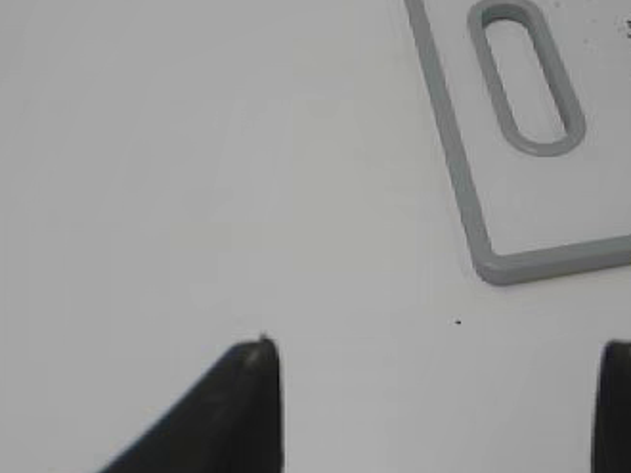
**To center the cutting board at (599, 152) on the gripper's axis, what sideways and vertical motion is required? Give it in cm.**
right 7.8 centimetres and down 7.3 centimetres

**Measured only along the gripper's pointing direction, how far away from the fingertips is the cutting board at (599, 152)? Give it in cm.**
30.4 centimetres

